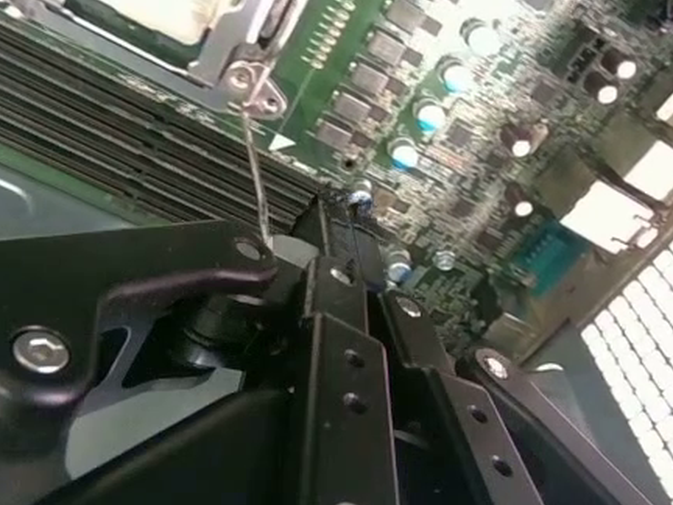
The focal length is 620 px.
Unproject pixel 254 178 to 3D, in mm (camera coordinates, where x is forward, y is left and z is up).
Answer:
(208, 28, 25)

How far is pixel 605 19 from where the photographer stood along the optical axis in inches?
7.33

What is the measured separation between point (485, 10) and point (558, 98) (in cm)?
3.7

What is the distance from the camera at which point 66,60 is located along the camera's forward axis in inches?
7.33

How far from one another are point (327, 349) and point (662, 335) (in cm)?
12.1

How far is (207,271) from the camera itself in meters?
0.10

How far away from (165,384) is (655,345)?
136mm

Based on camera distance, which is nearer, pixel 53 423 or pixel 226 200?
pixel 53 423

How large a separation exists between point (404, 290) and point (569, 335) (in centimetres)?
6.0

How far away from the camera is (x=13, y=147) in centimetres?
20.0

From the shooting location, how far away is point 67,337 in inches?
2.79

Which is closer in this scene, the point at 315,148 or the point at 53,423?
the point at 53,423

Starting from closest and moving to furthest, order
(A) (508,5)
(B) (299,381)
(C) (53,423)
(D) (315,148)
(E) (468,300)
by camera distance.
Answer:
1. (C) (53,423)
2. (B) (299,381)
3. (A) (508,5)
4. (D) (315,148)
5. (E) (468,300)

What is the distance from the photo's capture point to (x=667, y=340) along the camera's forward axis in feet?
0.56

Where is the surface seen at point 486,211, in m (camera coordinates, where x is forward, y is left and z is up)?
(0.219, -0.052, 0.014)

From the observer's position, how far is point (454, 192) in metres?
0.21

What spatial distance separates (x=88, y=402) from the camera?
0.09 metres

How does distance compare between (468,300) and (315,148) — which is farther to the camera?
(468,300)

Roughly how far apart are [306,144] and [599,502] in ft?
0.46

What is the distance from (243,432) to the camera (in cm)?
7.7

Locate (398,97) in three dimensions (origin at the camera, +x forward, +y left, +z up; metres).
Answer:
(0.196, -0.019, 0.048)

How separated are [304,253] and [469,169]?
0.318 ft

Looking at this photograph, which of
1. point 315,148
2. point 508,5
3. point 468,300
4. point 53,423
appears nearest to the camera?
point 53,423
